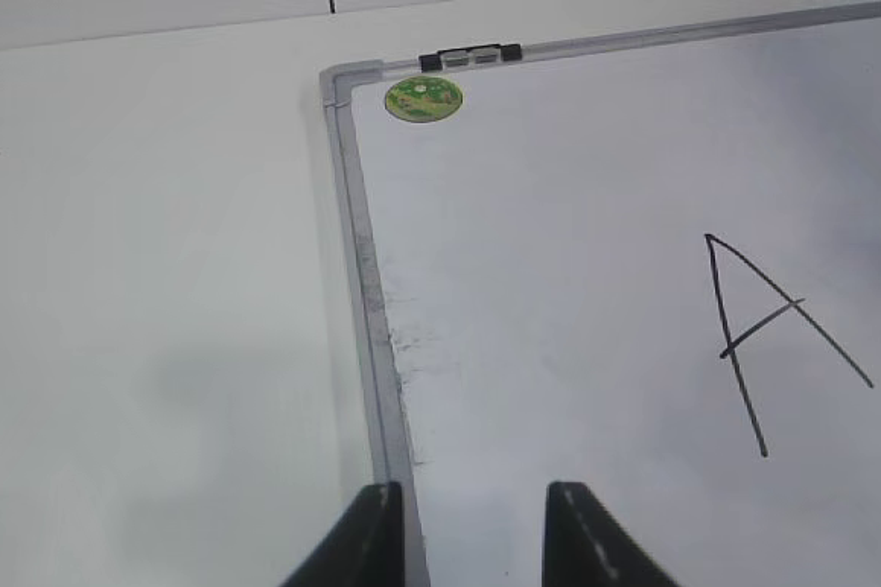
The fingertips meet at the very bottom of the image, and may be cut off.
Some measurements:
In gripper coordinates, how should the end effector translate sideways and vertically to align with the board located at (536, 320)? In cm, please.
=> To line the gripper up with the board located at (536, 320) in its own frame, it should move 3.6 cm right and 5.6 cm down.
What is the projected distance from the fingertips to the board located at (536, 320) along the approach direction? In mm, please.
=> Roughly 274 mm.
